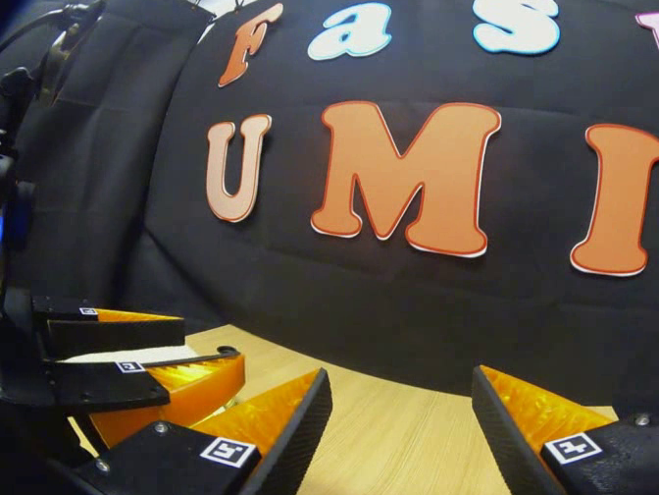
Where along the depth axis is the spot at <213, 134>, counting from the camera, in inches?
33.2 in
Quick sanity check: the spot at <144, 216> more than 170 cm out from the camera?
No
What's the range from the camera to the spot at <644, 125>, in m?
0.278 m
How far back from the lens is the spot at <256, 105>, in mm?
747 mm
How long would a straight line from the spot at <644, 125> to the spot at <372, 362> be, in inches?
30.8 in
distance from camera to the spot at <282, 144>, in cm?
69.2 cm
